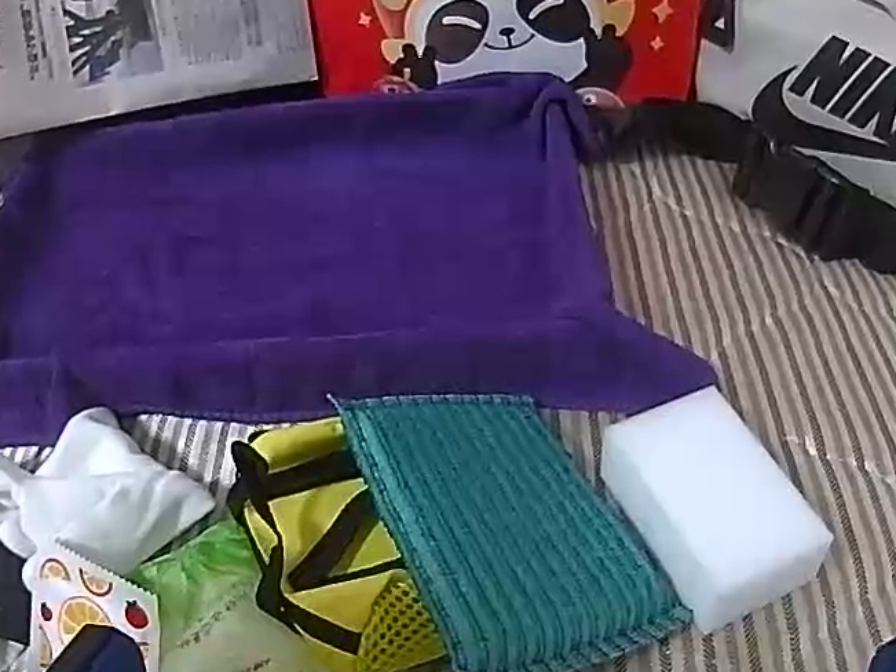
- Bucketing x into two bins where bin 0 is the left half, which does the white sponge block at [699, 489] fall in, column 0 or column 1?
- Column 1
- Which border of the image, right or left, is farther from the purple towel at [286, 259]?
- Right
